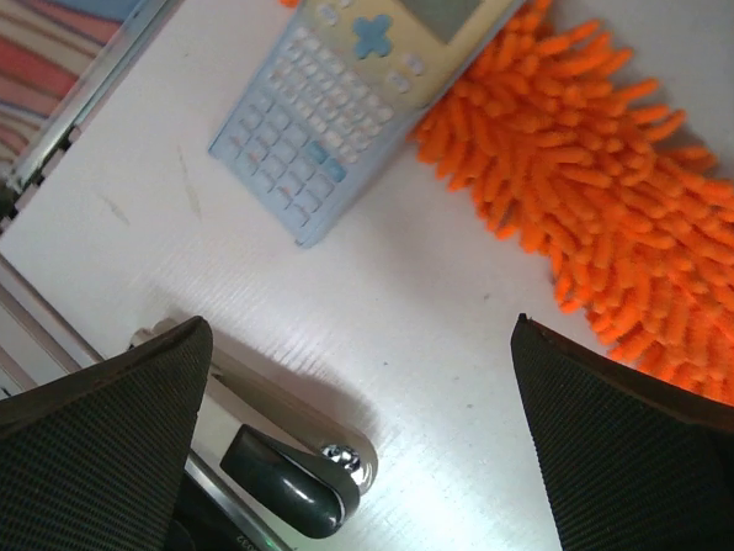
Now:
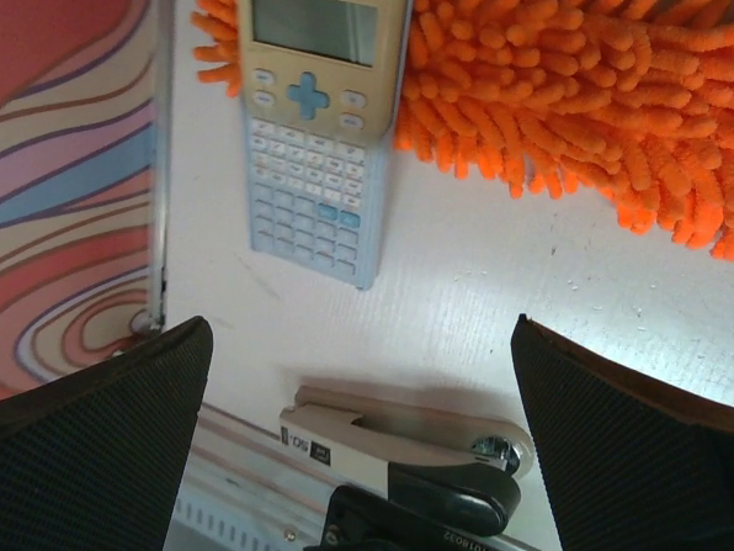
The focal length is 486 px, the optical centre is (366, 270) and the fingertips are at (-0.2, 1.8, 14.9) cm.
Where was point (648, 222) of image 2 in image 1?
[586, 299]
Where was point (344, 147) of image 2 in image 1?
[376, 100]
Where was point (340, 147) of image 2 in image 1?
[372, 98]
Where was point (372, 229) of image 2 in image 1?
[350, 190]
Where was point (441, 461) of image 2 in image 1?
[296, 445]
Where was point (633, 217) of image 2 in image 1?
[576, 291]
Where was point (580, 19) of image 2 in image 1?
[622, 112]
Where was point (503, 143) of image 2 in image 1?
[509, 175]
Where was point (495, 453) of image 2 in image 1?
[343, 463]
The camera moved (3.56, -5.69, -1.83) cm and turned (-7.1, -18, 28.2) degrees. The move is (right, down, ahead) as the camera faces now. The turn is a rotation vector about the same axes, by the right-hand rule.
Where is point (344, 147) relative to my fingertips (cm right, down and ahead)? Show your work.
In image 1: (376, 100)
Lens distortion: small
With the camera's turn undone = (376, 100) rotated by (7.1, 18, -28.2) degrees = (426, 3)
Parallax in y = 3 − 147 = -144 px
Pixels from centre = 3 − 270 = -267 px
Depth = (focal length × move down − pixels from centre × move ahead) / parallax = (486 × (-5.69) − (-267) × (-1.83)) / (-144) = (-2765.34 − 488.61) / (-144) = -3253.95 / (-144) = 22.6 cm
Right of the camera = (x − centre x) × depth / focal length = (344 − 366) × 22.6 / 486 = -1.0 cm
Down from the camera = (y − centre y) × depth / focal length = (147 − 270) × 22.6 / 486 = -5.7 cm
From the fingertips = (right, down, depth) − fingertips = (-1.0, -5.7, 22.6) − (-0.2, 1.8, 14.9) = (-0.8, -7.5, 7.7) cm
Between the fingers? no
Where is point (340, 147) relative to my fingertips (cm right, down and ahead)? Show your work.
In image 1: (372, 98)
Lens distortion: small
With the camera's turn undone = (372, 98) rotated by (7.1, 18, -28.2) degrees = (422, 4)
Parallax in y = 4 − 147 = -143 px
Pixels from centre = 4 − 270 = -266 px
Depth = (focal length × move down − pixels from centre × move ahead) / parallax = (486 × (-5.69) − (-266) × (-1.83)) / (-143) = (-2765.34 − 486.78) / (-143) = -3252.12 / (-143) = 22.7 cm
Right of the camera = (x − centre x) × depth / focal length = (340 − 366) × 22.7 / 486 = -1.2 cm
Down from the camera = (y − centre y) × depth / focal length = (147 − 270) × 22.7 / 486 = -5.7 cm
From the fingertips = (right, down, depth) − fingertips = (-1.2, -5.7, 22.7) − (-0.2, 1.8, 14.9) = (-1.0, -7.5, 7.8) cm
Between the fingers? no
